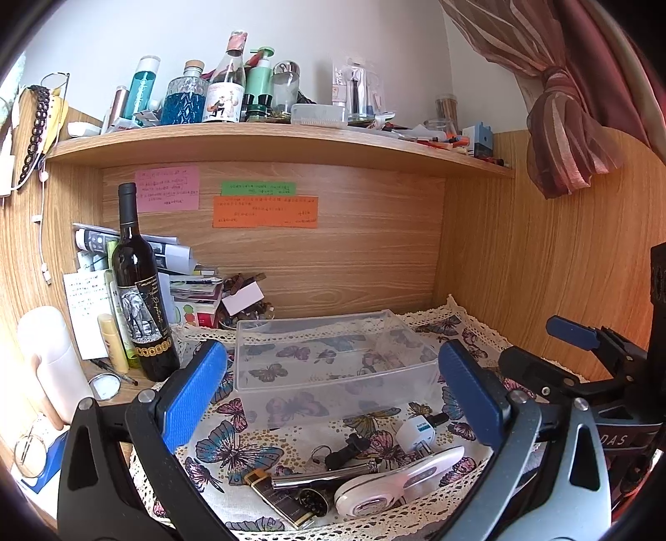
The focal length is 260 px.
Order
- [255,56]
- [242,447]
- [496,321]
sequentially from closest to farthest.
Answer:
[242,447] → [255,56] → [496,321]

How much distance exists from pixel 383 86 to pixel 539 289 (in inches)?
21.02

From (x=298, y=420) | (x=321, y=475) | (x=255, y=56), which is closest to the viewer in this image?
(x=321, y=475)

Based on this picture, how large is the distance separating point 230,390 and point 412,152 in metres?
0.400

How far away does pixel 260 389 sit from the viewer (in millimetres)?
231

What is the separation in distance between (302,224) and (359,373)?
0.299m

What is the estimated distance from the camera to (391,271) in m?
0.588

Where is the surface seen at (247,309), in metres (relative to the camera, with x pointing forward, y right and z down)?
(0.447, -0.157, 0.075)

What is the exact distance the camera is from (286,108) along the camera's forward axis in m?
0.331

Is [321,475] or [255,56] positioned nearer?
[321,475]

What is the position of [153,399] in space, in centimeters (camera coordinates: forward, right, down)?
(6.1, -5.9, 4.3)

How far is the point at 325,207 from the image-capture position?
0.505 meters

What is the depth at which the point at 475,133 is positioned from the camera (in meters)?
0.393

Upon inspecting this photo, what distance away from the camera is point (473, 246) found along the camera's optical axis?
493 mm

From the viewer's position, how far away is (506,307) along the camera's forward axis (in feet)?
1.333

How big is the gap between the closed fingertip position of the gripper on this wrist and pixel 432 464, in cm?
19.0

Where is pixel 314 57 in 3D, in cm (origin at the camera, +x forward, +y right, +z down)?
(41.7, -4.2, -46.2)

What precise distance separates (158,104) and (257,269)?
376 mm

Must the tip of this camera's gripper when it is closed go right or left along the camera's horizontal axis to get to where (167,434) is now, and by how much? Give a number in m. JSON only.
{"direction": "left", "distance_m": 0.051}

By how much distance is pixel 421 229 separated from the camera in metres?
0.581

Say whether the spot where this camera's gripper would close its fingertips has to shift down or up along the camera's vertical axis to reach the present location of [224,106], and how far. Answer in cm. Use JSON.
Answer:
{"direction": "up", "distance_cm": 23.1}

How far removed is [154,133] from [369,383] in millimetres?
373

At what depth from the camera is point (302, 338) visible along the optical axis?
1.515ft

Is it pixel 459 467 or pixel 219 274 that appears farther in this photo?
pixel 219 274

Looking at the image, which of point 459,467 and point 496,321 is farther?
point 496,321

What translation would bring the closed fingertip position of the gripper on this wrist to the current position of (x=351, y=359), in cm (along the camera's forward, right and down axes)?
(28.2, 3.1, 11.8)

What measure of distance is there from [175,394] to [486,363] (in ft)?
1.573
